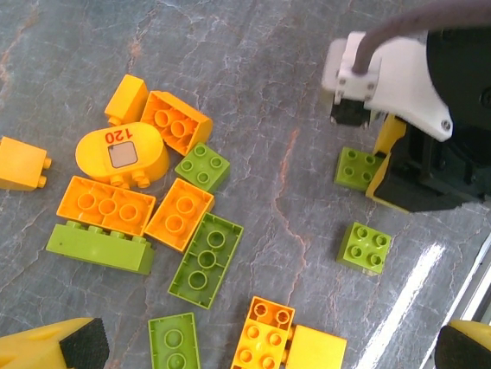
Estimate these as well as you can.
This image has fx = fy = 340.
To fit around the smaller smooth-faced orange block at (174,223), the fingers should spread 3.2 cm.
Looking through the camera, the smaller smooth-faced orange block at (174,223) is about 25.3 cm away.
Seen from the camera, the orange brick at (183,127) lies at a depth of 27.9 cm.
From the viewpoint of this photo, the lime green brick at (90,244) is 23.0 cm away.
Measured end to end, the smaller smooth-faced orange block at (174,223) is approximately 4.7 cm.
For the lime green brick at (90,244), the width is 2.2 cm.
